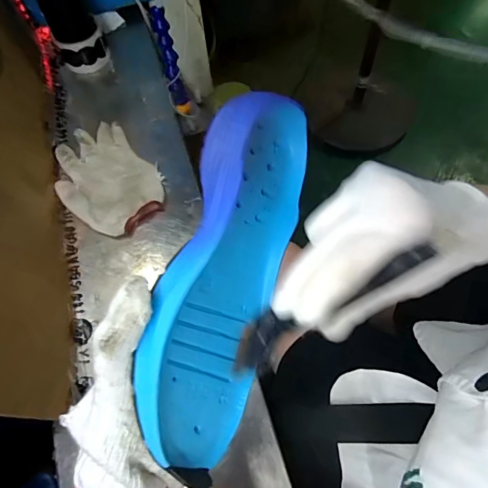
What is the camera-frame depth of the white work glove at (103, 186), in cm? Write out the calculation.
Edge pixels: (57, 145), (133, 231)
Physical span parallel to the image plane ~ 17.7 cm
Span in the image = sqrt((133 - 57)**2 + (231 - 145)**2) = 115 px
Focal length ~ 410 px
Distance = focal length * physical span / span in the image = 410 * 17.7 / 115 = 63.1 cm
